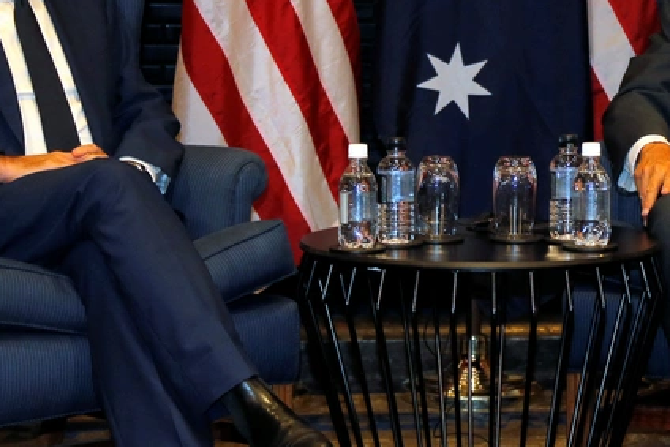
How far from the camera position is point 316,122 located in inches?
152

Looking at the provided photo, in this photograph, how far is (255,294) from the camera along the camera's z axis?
291cm

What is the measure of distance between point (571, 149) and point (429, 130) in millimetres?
1133

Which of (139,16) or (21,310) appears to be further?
(139,16)

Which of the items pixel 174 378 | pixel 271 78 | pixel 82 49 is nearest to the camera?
pixel 174 378

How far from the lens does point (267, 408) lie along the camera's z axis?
247 centimetres

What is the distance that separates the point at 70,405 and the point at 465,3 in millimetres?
1661

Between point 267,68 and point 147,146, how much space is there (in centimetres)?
92

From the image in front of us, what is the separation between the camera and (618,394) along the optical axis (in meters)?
2.71

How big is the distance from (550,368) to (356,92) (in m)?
0.85

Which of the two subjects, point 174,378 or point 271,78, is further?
point 271,78

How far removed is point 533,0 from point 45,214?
1.65 m

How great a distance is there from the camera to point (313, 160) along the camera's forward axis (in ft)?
12.6

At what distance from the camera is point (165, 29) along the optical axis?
4782 millimetres

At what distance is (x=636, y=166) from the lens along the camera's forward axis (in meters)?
2.93

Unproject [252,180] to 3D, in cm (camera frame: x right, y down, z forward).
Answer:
(-16, -8, 301)

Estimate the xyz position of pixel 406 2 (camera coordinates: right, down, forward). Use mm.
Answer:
(174, -537, 3863)

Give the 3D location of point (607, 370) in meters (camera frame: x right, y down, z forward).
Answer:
(0.44, 0.24, 2.58)

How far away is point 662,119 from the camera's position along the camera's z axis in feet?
9.96

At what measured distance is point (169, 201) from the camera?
303 cm

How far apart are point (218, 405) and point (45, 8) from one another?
96 centimetres

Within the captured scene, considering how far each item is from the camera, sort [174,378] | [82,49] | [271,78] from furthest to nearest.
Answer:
[271,78]
[82,49]
[174,378]

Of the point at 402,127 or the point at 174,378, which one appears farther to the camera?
the point at 402,127
